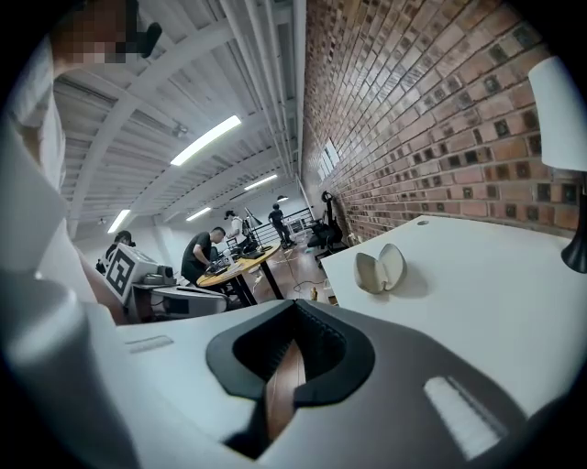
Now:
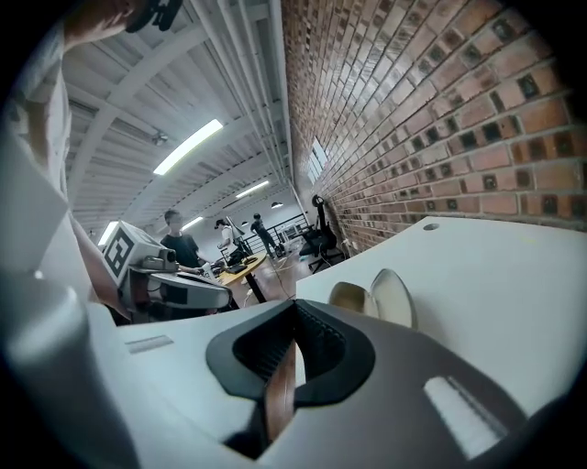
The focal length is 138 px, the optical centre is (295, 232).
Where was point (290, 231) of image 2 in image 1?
[295, 224]
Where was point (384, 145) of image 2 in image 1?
[391, 155]
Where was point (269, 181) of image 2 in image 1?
[277, 175]
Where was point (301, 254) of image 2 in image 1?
[308, 245]
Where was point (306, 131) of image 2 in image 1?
[320, 131]
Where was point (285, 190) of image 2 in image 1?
[291, 184]
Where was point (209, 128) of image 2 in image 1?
[228, 124]
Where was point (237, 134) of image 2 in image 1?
[251, 129]
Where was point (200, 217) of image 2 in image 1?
[208, 208]
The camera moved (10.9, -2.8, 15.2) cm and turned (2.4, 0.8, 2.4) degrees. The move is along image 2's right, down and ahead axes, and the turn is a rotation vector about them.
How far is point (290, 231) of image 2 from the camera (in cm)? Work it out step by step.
Same point in image 1: (295, 224)
Lens distortion: small
Without the rotation = (295, 224) rotated by (-2.4, -0.8, -2.4) degrees = (293, 230)
Shift in x = 293 - 290 = 3 px, too small to triangulate
Depth ~ 416.4 cm
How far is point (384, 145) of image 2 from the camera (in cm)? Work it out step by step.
Same point in image 1: (391, 155)
Lens distortion: too large to triangulate
Depth ~ 51.1 cm
